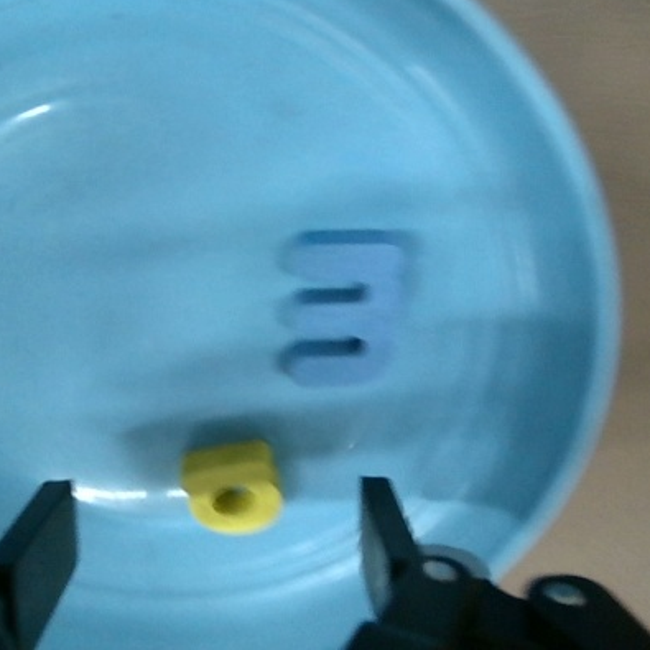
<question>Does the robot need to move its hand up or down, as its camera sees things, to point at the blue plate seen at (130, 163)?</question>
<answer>Looks like up.</answer>
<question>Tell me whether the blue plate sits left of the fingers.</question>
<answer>Yes</answer>
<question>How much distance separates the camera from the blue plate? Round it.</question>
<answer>About 5 in.</answer>
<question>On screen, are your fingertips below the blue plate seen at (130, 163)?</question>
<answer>Yes.</answer>
